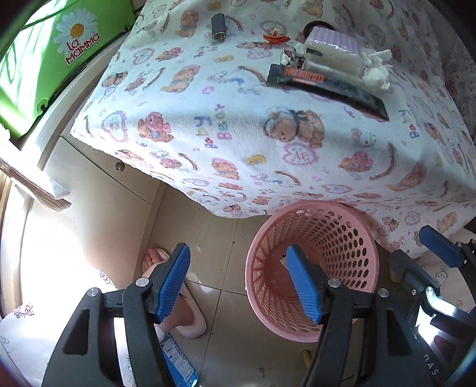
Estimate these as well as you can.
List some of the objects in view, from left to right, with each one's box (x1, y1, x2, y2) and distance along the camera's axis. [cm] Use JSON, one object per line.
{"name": "pink slipper", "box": [142, 249, 169, 275], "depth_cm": 45.8}
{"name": "pink slipper", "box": [176, 283, 206, 338], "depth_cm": 39.7}
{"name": "pink plastic basket", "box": [245, 201, 379, 342], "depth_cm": 36.3}
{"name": "black stick packet", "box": [267, 64, 389, 121], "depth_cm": 10.9}

